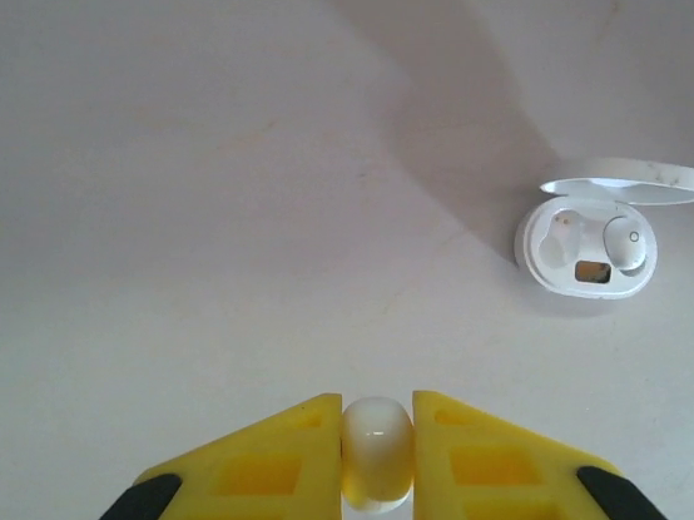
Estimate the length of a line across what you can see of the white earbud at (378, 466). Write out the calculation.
Physical size: about 2.0 cm
Opposite edges: (378, 397), (378, 511)
Size in the image = 511 - 397 = 114 px
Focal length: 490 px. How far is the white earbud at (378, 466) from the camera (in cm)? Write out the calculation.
Depth = focal length * physical size / size in the image = 490 * 2.0 / 114 = 8.6 cm
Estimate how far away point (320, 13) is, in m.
0.207
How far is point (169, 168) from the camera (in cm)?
19.4
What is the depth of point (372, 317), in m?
0.202
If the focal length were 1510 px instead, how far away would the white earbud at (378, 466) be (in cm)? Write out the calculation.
Depth = focal length * physical size / size in the image = 1510 * 2.0 / 114 = 26.5 cm
